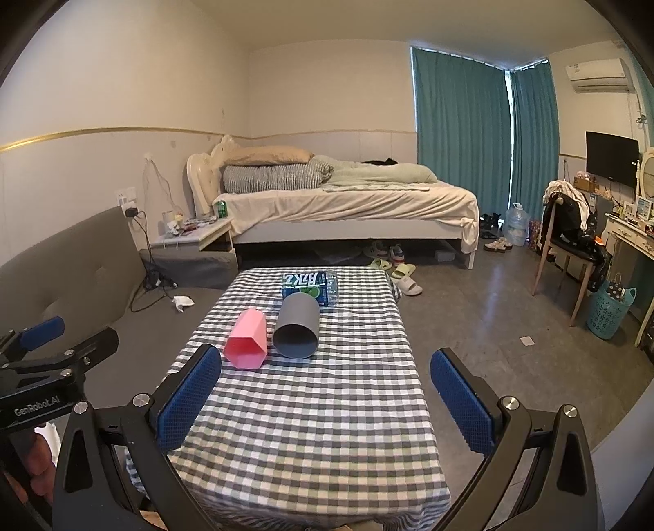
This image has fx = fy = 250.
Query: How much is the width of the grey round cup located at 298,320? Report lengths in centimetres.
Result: 6.5 cm.
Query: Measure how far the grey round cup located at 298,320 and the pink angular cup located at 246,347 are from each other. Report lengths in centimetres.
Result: 8.9 cm.
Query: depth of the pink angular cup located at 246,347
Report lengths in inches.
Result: 13.6 in.
